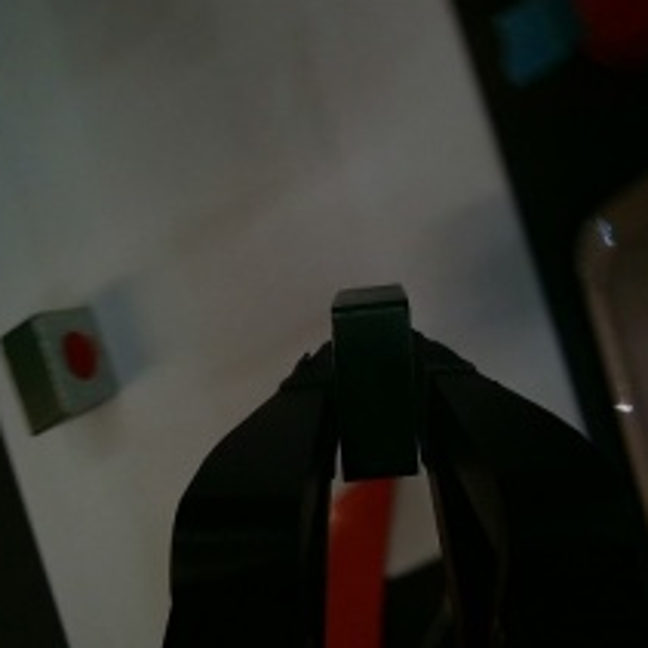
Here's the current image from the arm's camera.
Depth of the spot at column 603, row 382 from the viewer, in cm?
19.7cm
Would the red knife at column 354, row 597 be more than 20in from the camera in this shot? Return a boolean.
false
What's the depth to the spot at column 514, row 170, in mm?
199mm
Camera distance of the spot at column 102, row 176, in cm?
24.1cm
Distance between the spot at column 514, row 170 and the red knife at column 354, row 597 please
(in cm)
16.0cm
